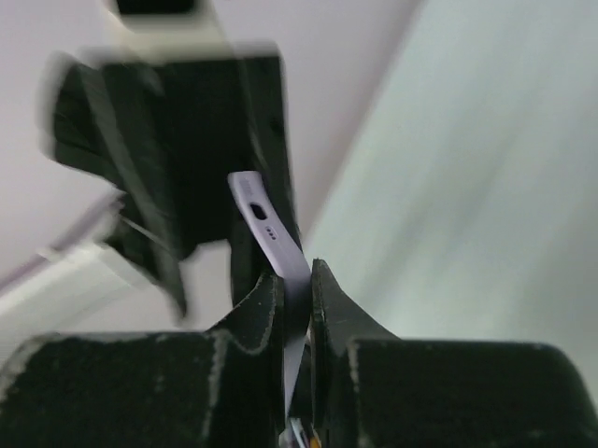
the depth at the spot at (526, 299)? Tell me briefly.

327 mm.

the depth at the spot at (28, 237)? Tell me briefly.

595 mm.

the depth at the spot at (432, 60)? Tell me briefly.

554 mm.

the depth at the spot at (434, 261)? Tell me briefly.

433 mm.

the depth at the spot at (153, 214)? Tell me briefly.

151 mm.

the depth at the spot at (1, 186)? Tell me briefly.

558 mm.

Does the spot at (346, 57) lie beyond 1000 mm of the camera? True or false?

False.

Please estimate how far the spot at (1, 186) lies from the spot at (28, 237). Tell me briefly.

Estimated: 90 mm.

